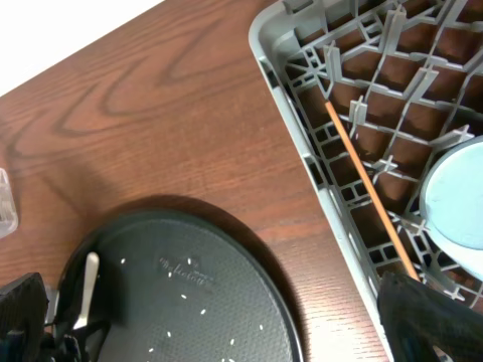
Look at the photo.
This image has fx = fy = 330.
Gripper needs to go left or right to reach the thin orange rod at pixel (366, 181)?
right
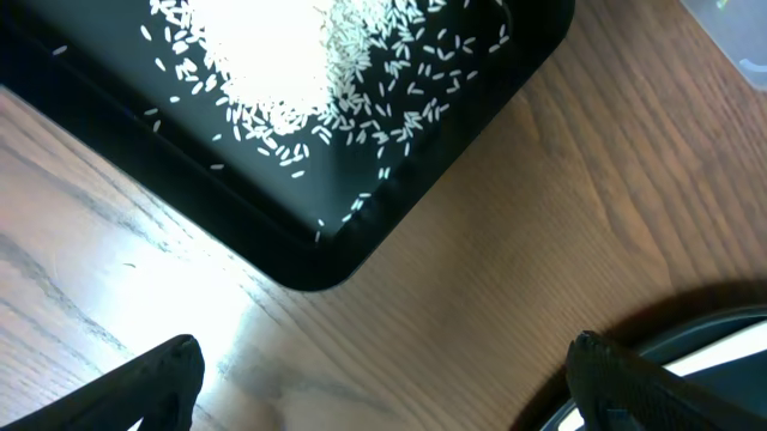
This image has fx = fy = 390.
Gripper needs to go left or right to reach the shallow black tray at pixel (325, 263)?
left
